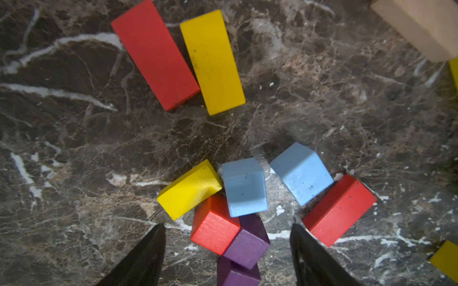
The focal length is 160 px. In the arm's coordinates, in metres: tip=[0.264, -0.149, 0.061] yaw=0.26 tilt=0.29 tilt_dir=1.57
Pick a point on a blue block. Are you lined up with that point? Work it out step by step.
Blue block: at (298, 166)
Where the gripper would land: (224, 197)
Gap right in the image ≈ 0.052 m
Gap up in the image ≈ 0.030 m
Image right, in the arm's axes = (cos(yaw), sin(yaw)) = (cos(0.26), sin(0.26)) = (0.966, 0.257)
Image up, in the arm's axes = (-sin(yaw), cos(yaw)) = (-0.257, 0.966)
Move = gap right · image right + gap up · image up = 0.052 · (0.966, 0.257) + 0.030 · (-0.257, 0.966) = (0.043, 0.042) m
Target = tip + move = (0.264, -0.149) + (0.043, 0.042) = (0.307, -0.107) m
Distance to move = √(0.043² + 0.042²) = 0.060 m
Lined up (within 0.02 m)? 0.060 ≥ 0.02, so no
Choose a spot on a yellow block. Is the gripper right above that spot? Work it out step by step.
Yellow block: at (204, 32)
Where the gripper would land: (224, 197)
Gap right in the image ≈ -0.012 m
Gap up in the image ≈ 0.114 m
Image right, in the arm's axes = (cos(yaw), sin(yaw)) = (cos(0.26), sin(0.26)) = (0.966, 0.257)
Image up, in the arm's axes = (-sin(yaw), cos(yaw)) = (-0.257, 0.966)
Move = gap right · image right + gap up · image up = -0.012 · (0.966, 0.257) + 0.114 · (-0.257, 0.966) = (-0.041, 0.107) m
Target = tip + move = (0.264, -0.149) + (-0.041, 0.107) = (0.223, -0.042) m
Distance to move = √((-0.041)² + 0.107²) = 0.115 m
Lined up (within 0.02 m)? 0.115 ≥ 0.02, so no
